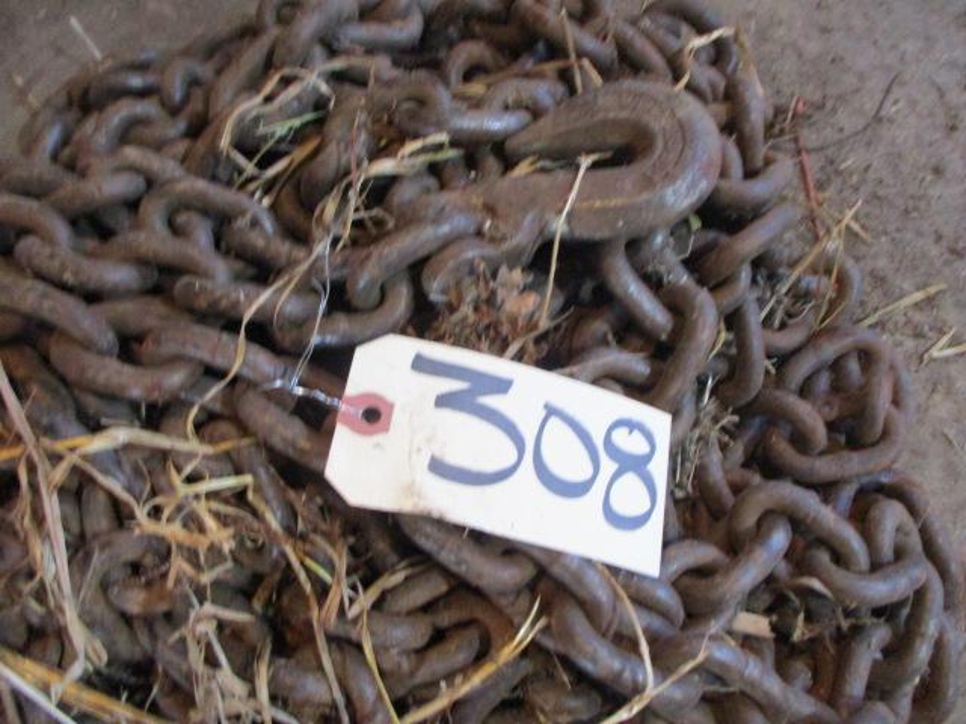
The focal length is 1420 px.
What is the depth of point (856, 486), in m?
0.53
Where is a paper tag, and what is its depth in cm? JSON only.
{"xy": [501, 450], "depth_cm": 45.1}
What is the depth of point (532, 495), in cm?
45.0
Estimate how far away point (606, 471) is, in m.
0.46
